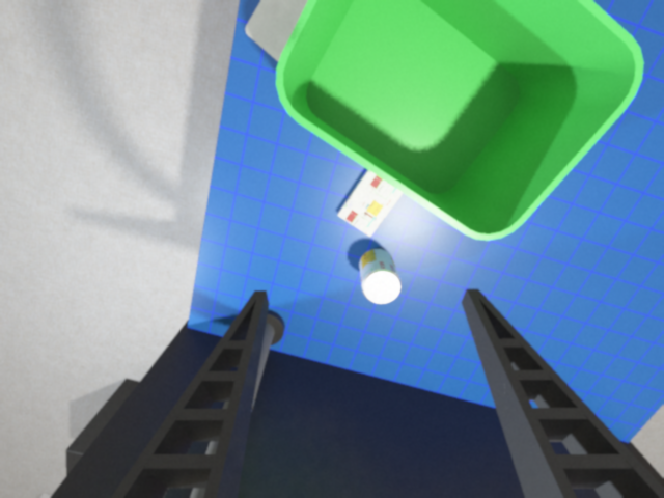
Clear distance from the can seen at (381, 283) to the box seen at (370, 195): 0.035 meters
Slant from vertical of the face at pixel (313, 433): 0°
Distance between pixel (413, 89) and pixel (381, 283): 0.351 meters
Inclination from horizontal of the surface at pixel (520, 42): 90°
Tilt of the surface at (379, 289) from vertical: 90°
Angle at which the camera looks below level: 68°
